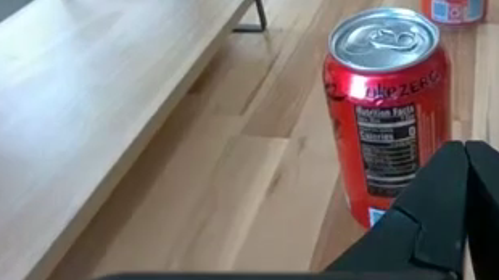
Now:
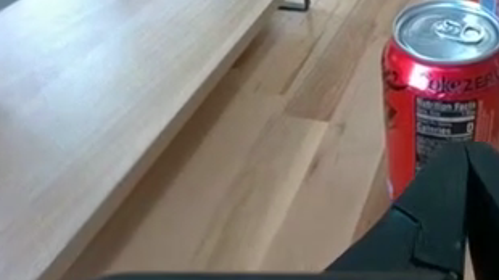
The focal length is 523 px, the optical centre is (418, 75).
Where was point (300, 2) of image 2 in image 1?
[256, 23]
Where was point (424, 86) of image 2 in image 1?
[362, 95]
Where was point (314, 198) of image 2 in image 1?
[275, 215]
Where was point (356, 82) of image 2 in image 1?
[314, 97]
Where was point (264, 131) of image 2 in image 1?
[224, 153]
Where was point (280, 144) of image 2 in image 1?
[241, 164]
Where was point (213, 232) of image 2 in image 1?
[175, 258]
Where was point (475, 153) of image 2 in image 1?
on the gripper
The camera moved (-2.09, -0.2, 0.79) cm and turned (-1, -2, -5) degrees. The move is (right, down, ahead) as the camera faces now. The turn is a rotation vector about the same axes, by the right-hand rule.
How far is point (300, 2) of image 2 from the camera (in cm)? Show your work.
Match in image 1: (256, 23)
Lens distortion: small
Corrected for the turn = (256, 23) rotated by (1, 2, 5) degrees = (281, 1)
Parallax in x = 281 − 300 = -19 px
Pixels from centre = 281 − 418 = -137 px
Depth = (focal length × move right − pixels from centre × move ahead) / parallax = (523 × (-2.09) − (-137) × 0.79) / (-19) = (-1093.07 − (-108.23)) / (-19) = -984.84 / (-19) = 51.8 cm
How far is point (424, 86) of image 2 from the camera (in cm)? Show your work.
Match in image 1: (362, 95)
Lens distortion: small
Corrected for the turn = (362, 95) rotated by (1, 2, 5) degrees = (379, 82)
Parallax in x = 379 − 424 = -45 px
Pixels from centre = 379 − 418 = -39 px
Depth = (focal length × move right − pixels from centre × move ahead) / parallax = (523 × (-2.09) − (-39) × 0.79) / (-45) = (-1093.07 − (-30.81)) / (-45) = -1062.26 / (-45) = 23.6 cm
